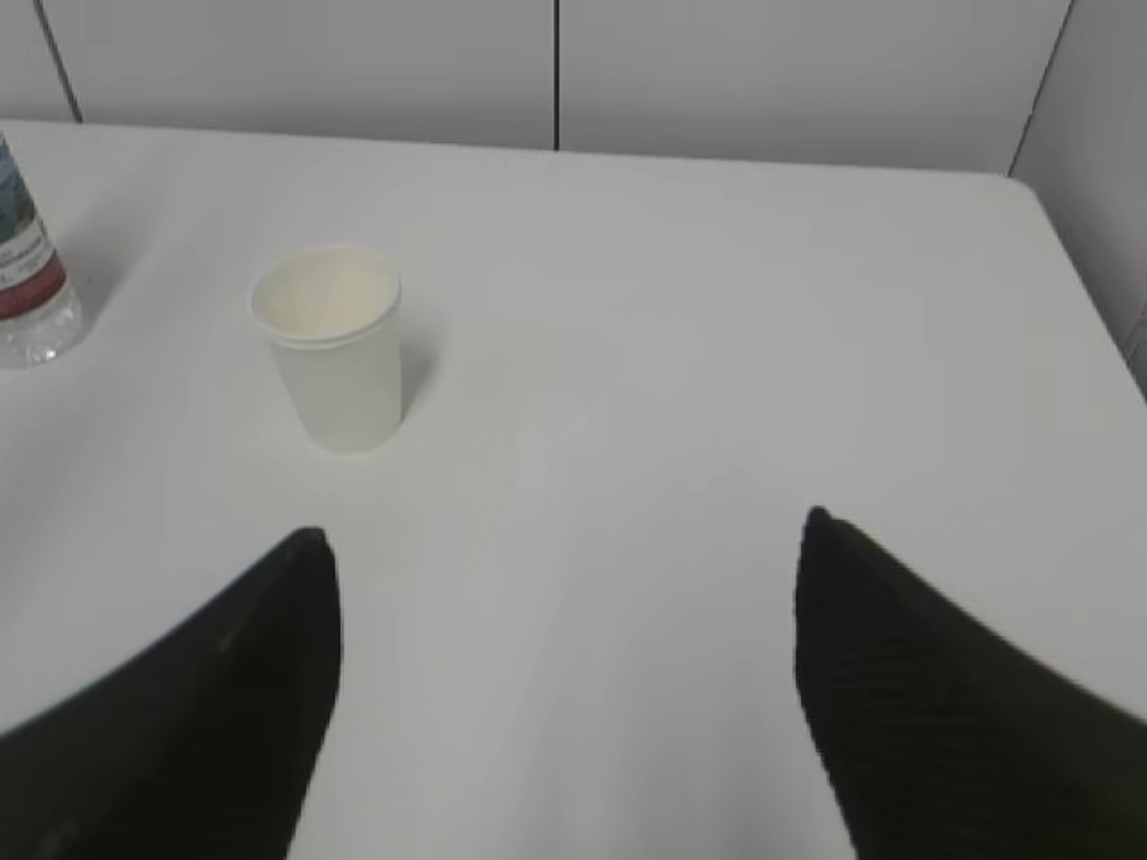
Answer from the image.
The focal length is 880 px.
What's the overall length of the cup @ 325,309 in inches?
About 4.1 inches

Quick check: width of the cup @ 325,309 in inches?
About 2.4 inches

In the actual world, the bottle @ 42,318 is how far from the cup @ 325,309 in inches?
About 6.9 inches

